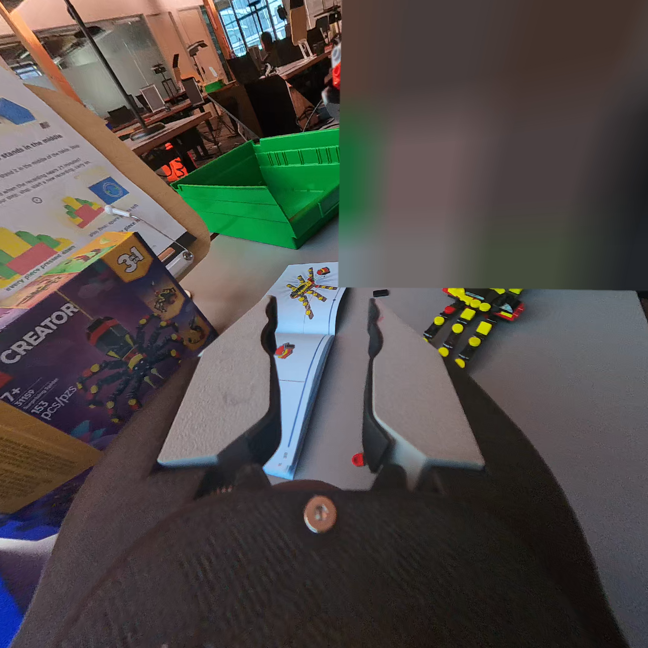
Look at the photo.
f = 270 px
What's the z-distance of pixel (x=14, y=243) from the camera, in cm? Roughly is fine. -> Roughly 25cm.
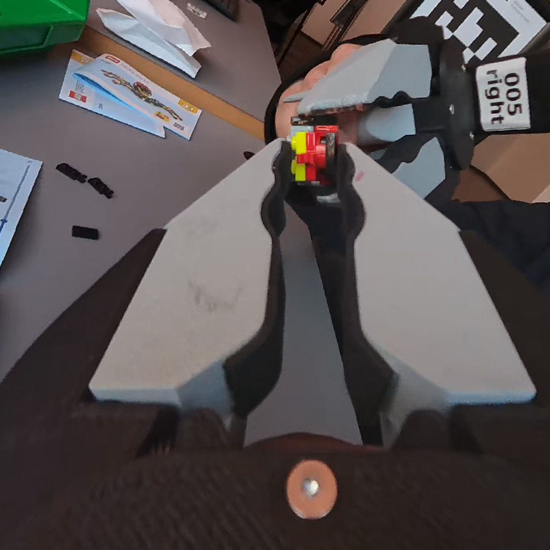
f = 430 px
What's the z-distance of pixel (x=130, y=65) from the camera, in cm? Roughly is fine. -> Roughly 53cm.
